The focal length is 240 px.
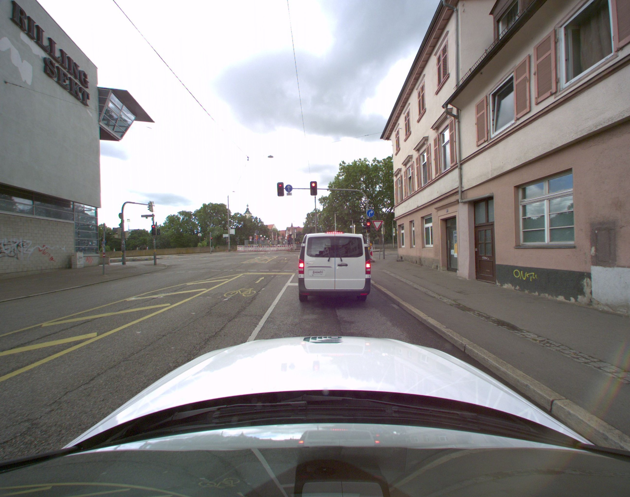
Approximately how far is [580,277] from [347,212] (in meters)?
37.1

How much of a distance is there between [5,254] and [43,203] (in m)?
3.89

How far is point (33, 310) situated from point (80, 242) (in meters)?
15.9

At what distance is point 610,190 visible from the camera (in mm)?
4753

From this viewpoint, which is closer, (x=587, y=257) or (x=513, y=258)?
(x=587, y=257)

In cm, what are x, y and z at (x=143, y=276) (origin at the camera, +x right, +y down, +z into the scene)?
(-989, 162, 1322)

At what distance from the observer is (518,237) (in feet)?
23.2

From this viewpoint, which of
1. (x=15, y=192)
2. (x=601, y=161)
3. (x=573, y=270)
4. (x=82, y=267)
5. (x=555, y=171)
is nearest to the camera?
(x=601, y=161)

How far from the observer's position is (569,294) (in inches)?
219

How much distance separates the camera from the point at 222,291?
7.96 meters

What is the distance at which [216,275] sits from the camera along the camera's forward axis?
11693 mm

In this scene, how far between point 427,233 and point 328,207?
103ft

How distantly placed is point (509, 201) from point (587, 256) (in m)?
2.59

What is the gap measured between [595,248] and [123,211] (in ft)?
95.0

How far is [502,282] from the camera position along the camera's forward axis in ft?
25.0

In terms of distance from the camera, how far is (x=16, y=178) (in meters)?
12.2

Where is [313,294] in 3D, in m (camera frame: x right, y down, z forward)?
(-0.15, 1.12, 5.73)

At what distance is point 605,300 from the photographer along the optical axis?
191 inches

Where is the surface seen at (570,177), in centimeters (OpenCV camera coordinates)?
(580, -158, 545)

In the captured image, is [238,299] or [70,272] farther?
[70,272]

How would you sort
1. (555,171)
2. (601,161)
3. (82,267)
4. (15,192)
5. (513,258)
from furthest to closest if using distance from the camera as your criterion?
1. (82,267)
2. (15,192)
3. (513,258)
4. (555,171)
5. (601,161)

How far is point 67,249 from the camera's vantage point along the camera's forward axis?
651 inches

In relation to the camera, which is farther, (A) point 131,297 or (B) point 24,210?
(B) point 24,210
